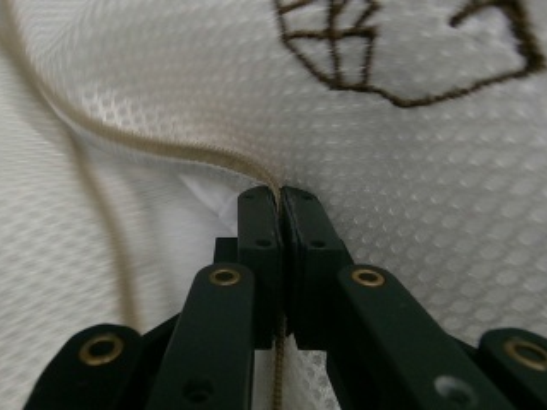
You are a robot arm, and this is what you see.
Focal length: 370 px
Give me the range from the camera to the point at (486, 163). Give it in cm.
8.1

Which is nearer in depth, the point at (313, 205) or the point at (496, 347)?
point at (496, 347)

what is distance of the point at (402, 304) to the camera
Give it in cm.
6.4

Tell me the distance from the viewpoint to the point at (217, 270). Give it in cm.
7.2

